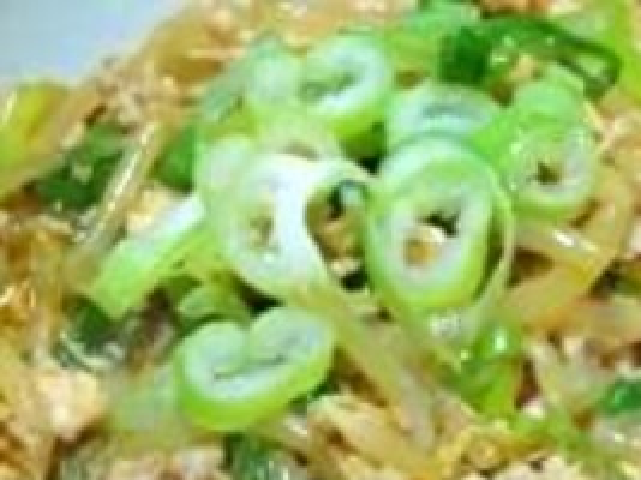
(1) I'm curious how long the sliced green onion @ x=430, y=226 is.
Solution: 0.6 in
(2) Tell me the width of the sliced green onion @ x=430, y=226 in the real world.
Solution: 0.4 in
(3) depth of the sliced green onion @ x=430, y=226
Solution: 12.4 in
